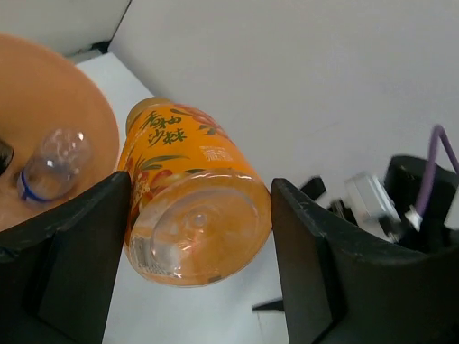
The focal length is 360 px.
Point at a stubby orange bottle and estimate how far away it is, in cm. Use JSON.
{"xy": [200, 220], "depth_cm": 13.7}
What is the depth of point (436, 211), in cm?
35.9
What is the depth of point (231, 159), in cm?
14.0
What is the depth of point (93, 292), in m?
0.105
